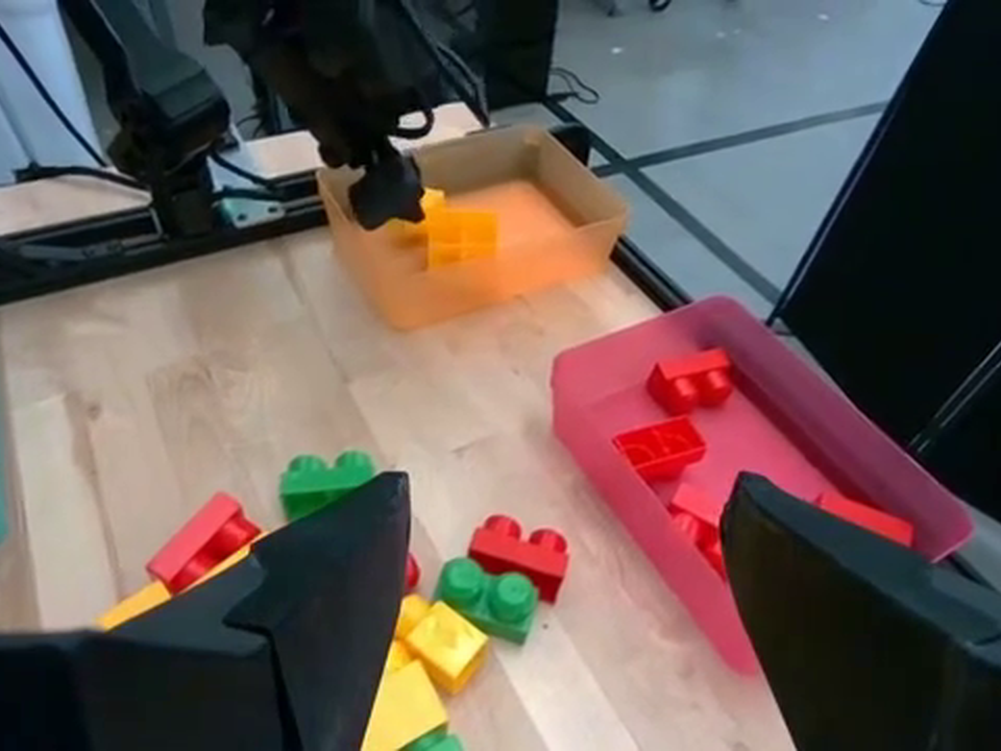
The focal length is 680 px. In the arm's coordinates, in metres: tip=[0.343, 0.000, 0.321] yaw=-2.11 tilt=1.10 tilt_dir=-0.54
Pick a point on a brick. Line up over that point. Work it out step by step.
Brick: at (501, 553)
Spot straight below the gripper: below the image
Offset right in the image ~ -0.011 m
Offset up in the image ~ 0.149 m
Image right, in the arm's axes = (cos(yaw), sin(yaw)) = (cos(-2.11), sin(-2.11)) = (-0.513, -0.858)
Image up, in the arm's axes = (-sin(yaw), cos(yaw)) = (0.858, -0.513)
Move = offset right * image right + offset up * image up = -0.011 * (-0.513, -0.858) + 0.149 * (0.858, -0.513) = (0.133, -0.067) m
Target = tip + move = (0.343, 0.000) + (0.133, -0.067) = (0.476, -0.067) m
Length of the move = sqrt(0.133**2 + (-0.067)**2) = 0.149 m
Already lined up (within 0.02 m)? 0.149 >= 0.02, so no
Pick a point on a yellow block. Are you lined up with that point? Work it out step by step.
Yellow block: at (447, 639)
Spot straight below the gripper: below the image
Offset right in the image ~ -0.042 m
Offset up in the image ~ 0.093 m
Image right, in the arm's axes = (cos(yaw), sin(yaw)) = (cos(-2.11), sin(-2.11)) = (-0.513, -0.858)
Image up, in the arm's axes = (-sin(yaw), cos(yaw)) = (0.858, -0.513)
Move = offset right * image right + offset up * image up = -0.042 * (-0.513, -0.858) + 0.093 * (0.858, -0.513) = (0.101, -0.012) m
Target = tip + move = (0.343, 0.000) + (0.101, -0.012) = (0.444, -0.012) m
Length of the move = sqrt(0.101**2 + (-0.012)**2) = 0.102 m
Lined up (within 0.02 m)? 0.102 >= 0.02, so no
